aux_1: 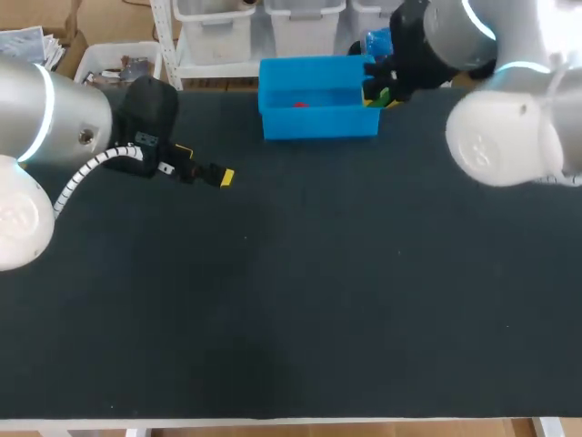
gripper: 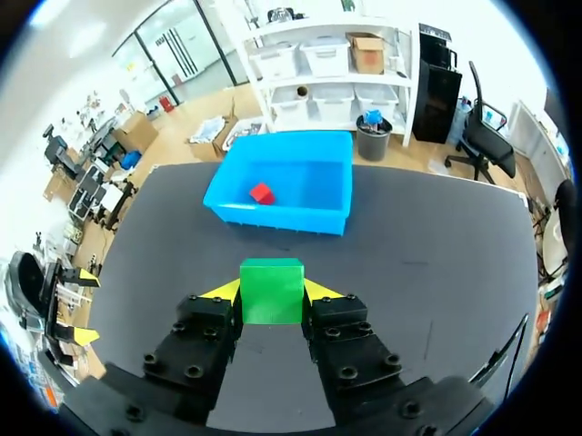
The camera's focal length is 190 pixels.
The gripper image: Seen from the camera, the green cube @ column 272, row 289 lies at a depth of 94 millimetres.
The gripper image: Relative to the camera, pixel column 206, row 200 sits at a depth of 299 millimetres.
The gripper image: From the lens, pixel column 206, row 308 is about 74 millimetres away.
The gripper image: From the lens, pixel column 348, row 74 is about 904 millimetres away.
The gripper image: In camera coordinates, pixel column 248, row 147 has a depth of 377 millimetres.
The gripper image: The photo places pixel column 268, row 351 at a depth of 214 millimetres.
